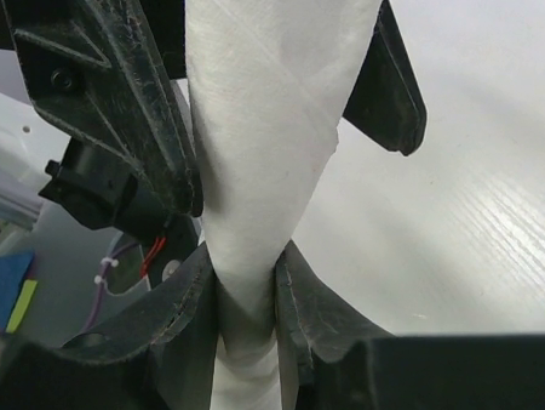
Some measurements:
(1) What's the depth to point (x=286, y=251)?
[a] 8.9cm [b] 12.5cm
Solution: b
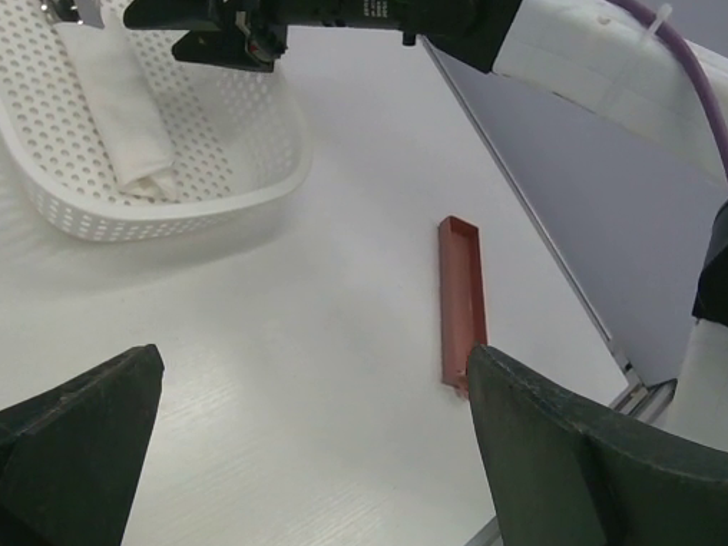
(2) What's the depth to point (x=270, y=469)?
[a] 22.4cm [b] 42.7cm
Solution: b
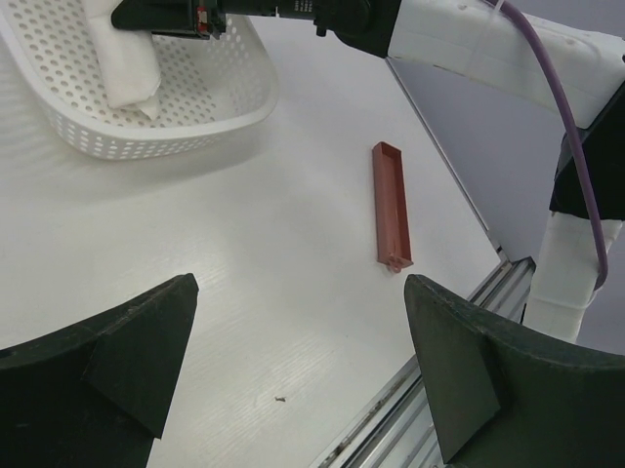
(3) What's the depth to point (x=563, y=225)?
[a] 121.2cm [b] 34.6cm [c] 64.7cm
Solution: b
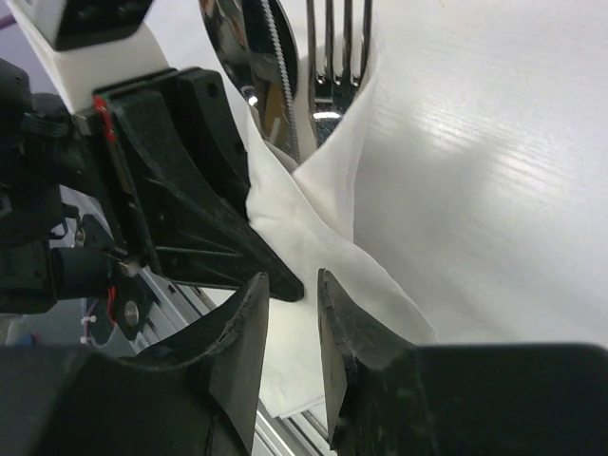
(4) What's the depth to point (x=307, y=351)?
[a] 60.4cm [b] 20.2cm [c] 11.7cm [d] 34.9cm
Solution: b
